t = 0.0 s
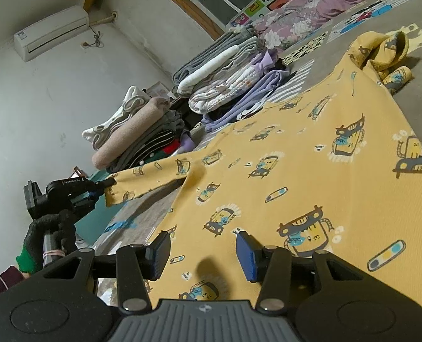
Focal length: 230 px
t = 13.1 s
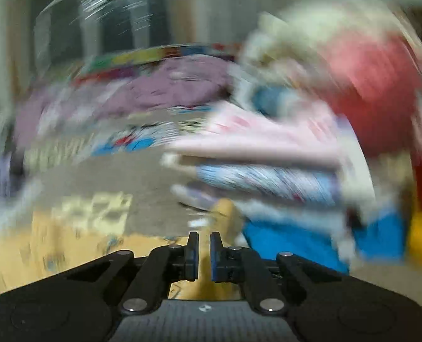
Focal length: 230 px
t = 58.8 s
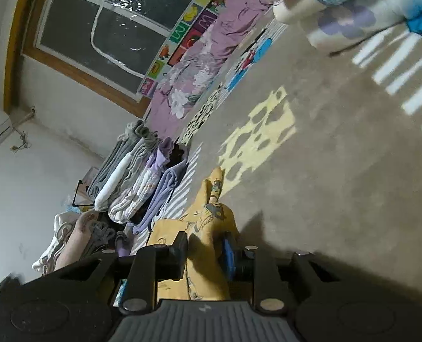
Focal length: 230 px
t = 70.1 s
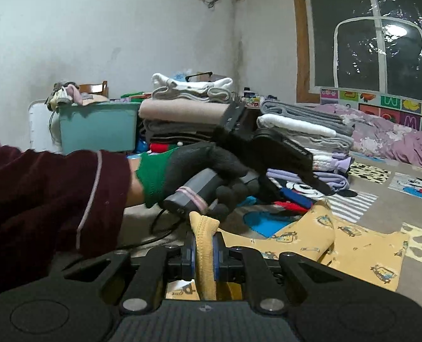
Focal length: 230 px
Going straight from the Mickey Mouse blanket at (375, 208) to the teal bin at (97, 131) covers 1.26 m.
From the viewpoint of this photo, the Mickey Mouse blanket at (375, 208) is 0.37 m away.
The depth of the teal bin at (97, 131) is 1.15 m.
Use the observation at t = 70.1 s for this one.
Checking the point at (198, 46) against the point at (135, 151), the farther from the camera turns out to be the point at (198, 46).
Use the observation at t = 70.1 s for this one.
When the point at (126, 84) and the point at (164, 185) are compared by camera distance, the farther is the point at (126, 84).
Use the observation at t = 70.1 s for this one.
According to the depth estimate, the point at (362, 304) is 0.05 m from the camera.
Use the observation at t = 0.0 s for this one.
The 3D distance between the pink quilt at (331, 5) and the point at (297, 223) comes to 1.33 m.
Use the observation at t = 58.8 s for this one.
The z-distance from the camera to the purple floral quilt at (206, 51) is 1.23 m.
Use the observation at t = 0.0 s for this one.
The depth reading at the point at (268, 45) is 1.26 m.
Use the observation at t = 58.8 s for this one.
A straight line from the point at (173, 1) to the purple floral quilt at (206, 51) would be 0.54 m long.
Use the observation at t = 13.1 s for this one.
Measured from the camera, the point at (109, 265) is 0.08 m away.
